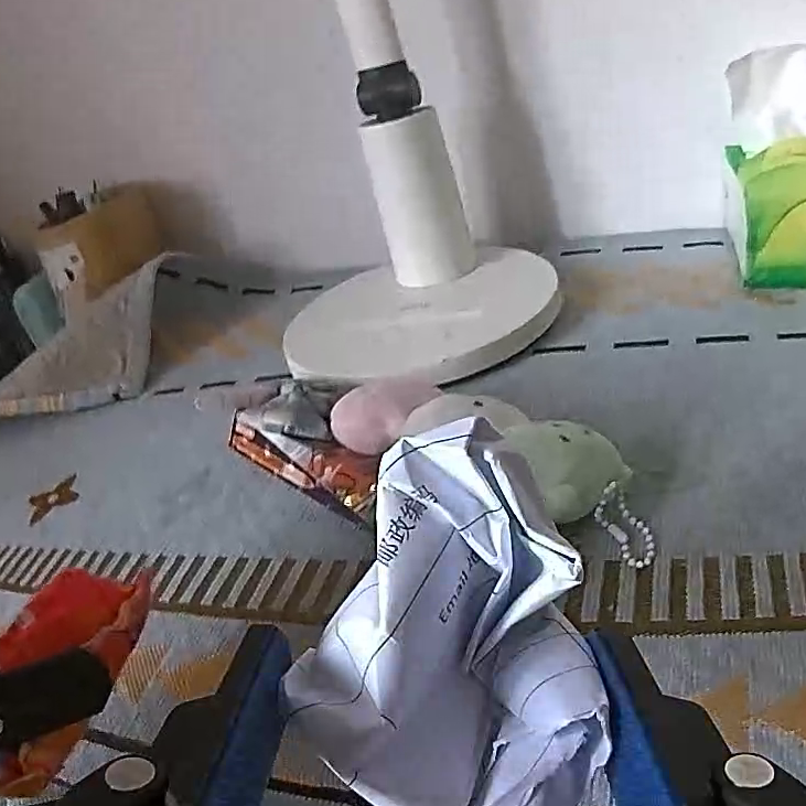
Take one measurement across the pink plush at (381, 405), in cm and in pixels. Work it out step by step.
Actual size: about 3.5 cm
Endpoints: (344, 446), (407, 378)
Apparent size = sqrt((407 - 344)^2 + (446 - 378)^2) = 93 px
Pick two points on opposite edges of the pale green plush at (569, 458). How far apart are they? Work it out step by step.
Actual size: about 3.1 cm
Endpoints: (547, 422), (597, 504)
Apparent size = sqrt((597 - 547)^2 + (504 - 422)^2) = 96 px
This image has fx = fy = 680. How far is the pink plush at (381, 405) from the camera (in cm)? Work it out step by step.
Distance = focal length * actual size / apparent size = 680 * 3.5 / 93 = 25.6 cm
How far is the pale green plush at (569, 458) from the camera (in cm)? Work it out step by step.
Distance = focal length * actual size / apparent size = 680 * 3.1 / 96 = 22.0 cm
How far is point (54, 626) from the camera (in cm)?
16.2
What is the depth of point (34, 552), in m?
0.29
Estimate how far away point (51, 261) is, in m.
0.43
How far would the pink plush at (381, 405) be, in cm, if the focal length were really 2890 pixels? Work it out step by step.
Distance = focal length * actual size / apparent size = 2890 * 3.5 / 93 = 108.8 cm
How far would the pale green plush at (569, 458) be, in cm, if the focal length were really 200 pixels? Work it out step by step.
Distance = focal length * actual size / apparent size = 200 * 3.1 / 96 = 6.5 cm
